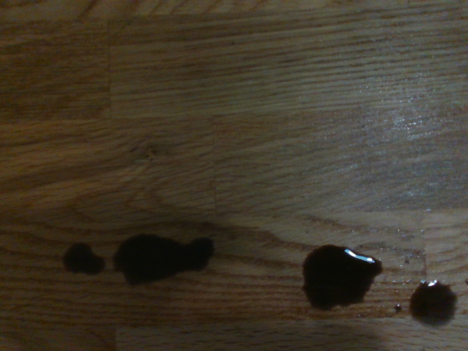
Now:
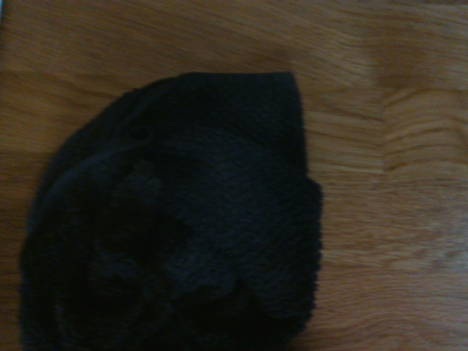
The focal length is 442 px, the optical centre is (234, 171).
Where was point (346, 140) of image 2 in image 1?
out of view
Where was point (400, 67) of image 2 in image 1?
out of view
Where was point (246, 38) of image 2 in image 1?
out of view
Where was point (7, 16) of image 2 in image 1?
out of view
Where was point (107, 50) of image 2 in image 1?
out of view
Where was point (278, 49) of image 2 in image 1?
out of view
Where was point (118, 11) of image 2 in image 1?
out of view
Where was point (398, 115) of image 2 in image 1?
out of view
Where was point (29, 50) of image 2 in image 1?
out of view
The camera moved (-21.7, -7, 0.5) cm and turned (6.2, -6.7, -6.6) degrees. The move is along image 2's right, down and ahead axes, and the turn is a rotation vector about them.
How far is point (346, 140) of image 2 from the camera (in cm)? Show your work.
Match in image 1: out of view, so can't triangulate
Depth ~ 24.9 cm
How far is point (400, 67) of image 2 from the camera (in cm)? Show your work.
Match in image 1: out of view, so can't triangulate
Depth ~ 25.1 cm
